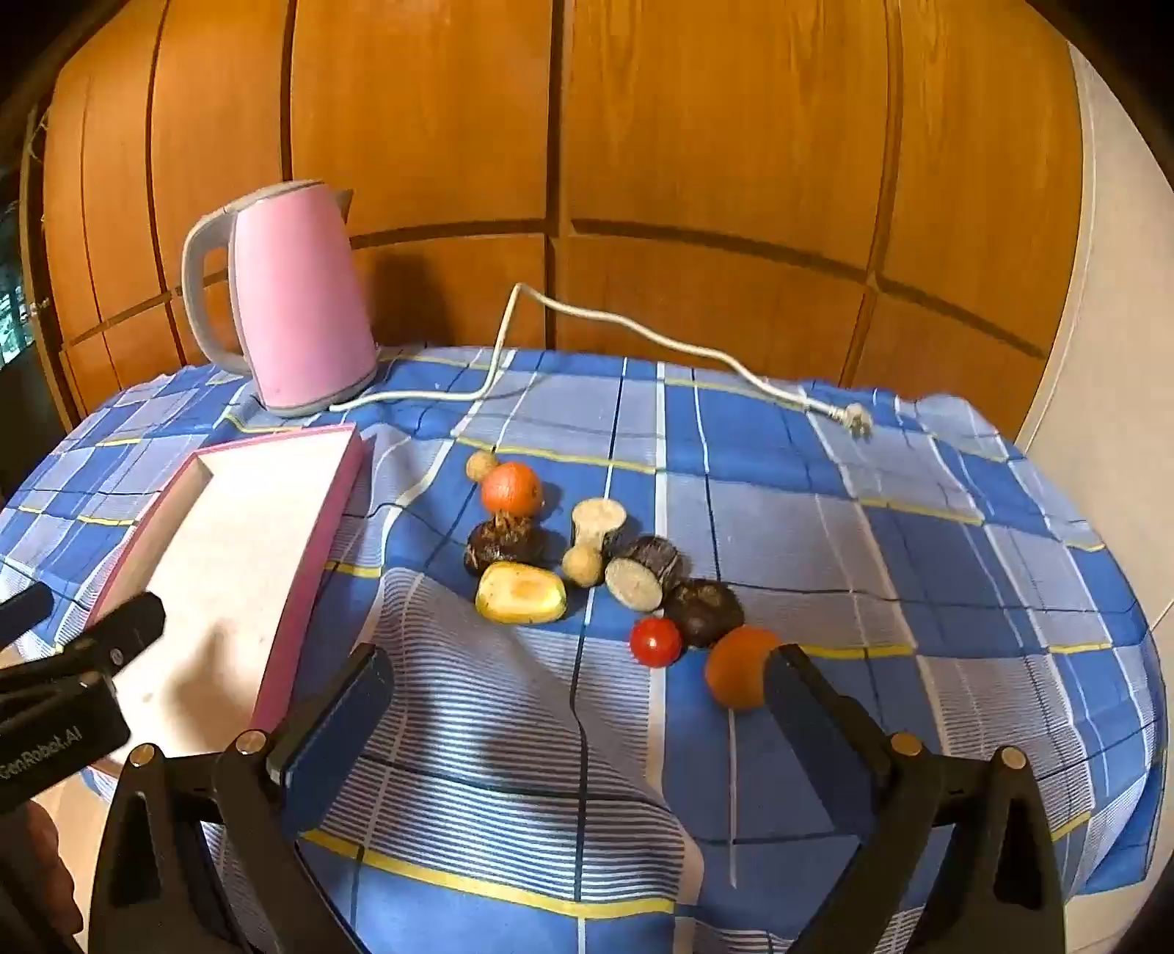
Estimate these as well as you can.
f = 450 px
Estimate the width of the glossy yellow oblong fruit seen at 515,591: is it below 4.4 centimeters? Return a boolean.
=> true
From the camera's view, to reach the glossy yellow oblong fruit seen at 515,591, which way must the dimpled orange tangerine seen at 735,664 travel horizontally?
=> left
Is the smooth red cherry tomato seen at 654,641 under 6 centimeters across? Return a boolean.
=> true
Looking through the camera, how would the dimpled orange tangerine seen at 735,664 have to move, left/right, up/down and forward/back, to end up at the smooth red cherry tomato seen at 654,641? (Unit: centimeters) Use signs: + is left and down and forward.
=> (3.5, -0.7, 2.1)
